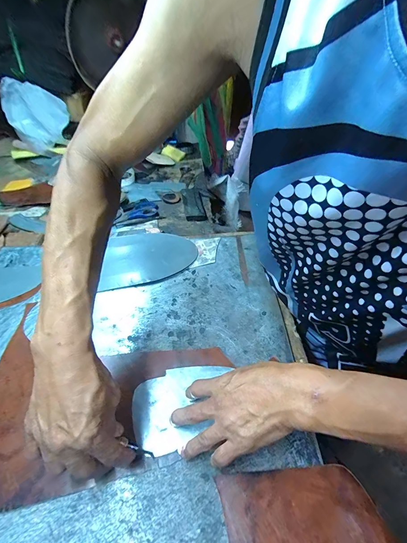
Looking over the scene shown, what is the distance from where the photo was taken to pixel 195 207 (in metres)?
0.693

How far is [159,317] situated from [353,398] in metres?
0.300

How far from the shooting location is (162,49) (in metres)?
0.206

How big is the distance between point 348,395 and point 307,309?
0.543ft

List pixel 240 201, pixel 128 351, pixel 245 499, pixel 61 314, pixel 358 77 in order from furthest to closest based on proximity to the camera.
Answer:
pixel 240 201
pixel 128 351
pixel 245 499
pixel 61 314
pixel 358 77

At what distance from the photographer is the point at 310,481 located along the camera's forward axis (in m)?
0.276

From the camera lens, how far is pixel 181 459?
0.963ft

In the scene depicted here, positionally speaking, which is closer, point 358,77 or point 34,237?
point 358,77

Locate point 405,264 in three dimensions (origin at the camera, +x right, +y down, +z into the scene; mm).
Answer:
(171, -6, 216)

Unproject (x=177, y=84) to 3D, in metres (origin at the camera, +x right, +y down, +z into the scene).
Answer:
(-0.024, -0.165, 0.220)

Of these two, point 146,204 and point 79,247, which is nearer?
point 79,247

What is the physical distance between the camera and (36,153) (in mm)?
941

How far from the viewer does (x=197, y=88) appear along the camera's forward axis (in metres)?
0.225

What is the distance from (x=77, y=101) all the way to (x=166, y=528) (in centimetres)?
126.5

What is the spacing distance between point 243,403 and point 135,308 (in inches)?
10.18

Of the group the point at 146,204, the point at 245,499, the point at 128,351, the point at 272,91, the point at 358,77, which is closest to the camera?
the point at 358,77

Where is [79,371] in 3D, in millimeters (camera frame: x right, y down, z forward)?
(-118, 96, 236)

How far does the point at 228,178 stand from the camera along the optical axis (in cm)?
109.9

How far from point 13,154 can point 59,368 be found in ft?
3.387

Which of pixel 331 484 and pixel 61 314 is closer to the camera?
pixel 61 314

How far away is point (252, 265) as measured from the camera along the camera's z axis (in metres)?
0.497

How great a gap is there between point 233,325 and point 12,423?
33.0 cm

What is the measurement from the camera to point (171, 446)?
0.302 metres
